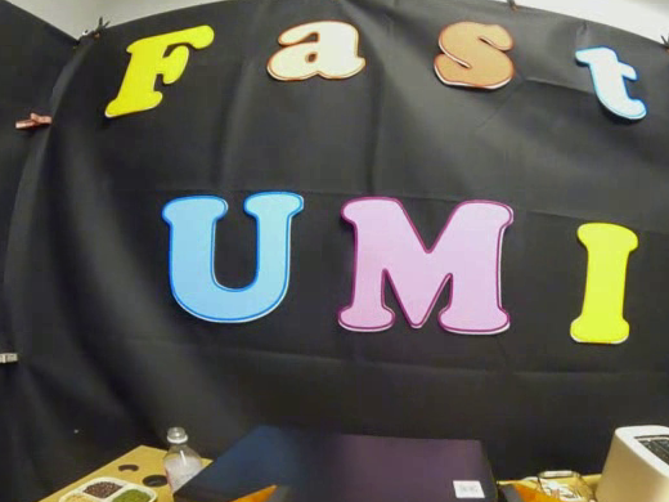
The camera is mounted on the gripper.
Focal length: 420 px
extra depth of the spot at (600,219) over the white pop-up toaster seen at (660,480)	50.1 cm
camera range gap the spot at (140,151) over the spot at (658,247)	16.1 cm
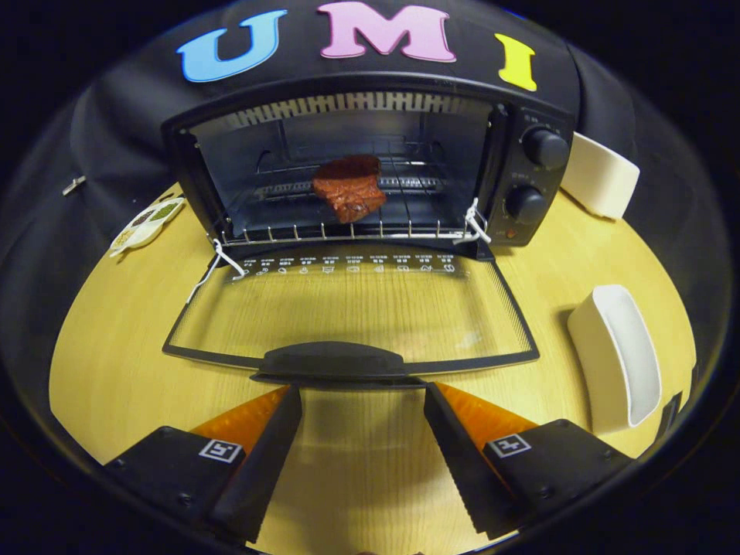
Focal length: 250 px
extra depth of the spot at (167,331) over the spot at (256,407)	7.7 cm
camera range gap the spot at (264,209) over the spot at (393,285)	5.2 cm
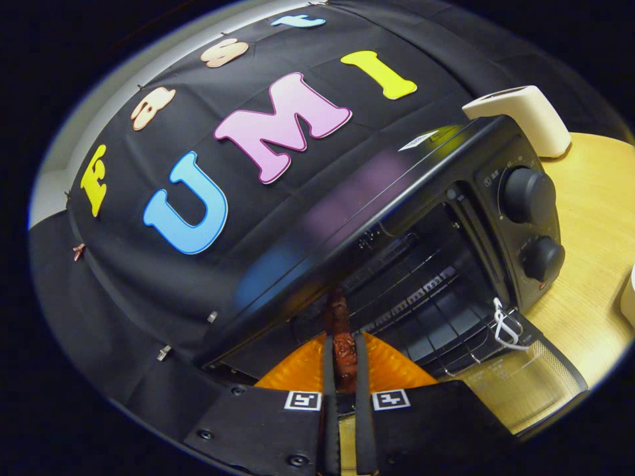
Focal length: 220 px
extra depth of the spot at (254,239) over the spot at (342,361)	54.8 cm
